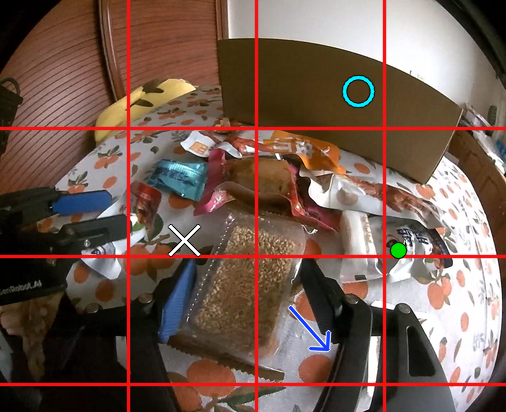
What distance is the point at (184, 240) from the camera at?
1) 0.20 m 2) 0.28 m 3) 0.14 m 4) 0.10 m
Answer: 3) 0.14 m
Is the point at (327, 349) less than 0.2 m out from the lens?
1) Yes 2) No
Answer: 1) Yes
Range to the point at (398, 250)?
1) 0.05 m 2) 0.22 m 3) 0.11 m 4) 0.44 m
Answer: 3) 0.11 m
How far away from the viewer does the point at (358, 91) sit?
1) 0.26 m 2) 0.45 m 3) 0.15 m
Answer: 3) 0.15 m
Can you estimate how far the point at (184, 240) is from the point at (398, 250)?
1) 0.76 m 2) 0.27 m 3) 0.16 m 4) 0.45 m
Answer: 3) 0.16 m
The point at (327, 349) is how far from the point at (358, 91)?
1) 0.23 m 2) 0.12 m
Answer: 1) 0.23 m
